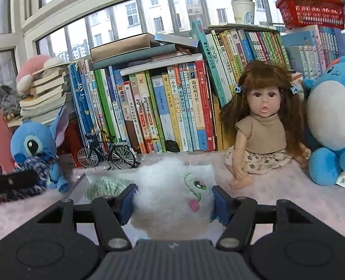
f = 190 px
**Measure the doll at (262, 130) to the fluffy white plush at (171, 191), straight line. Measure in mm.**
Around 298 millimeters.

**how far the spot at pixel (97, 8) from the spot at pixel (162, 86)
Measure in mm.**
I'd say 429 millimeters.

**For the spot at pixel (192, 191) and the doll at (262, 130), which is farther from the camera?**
The doll at (262, 130), by depth.

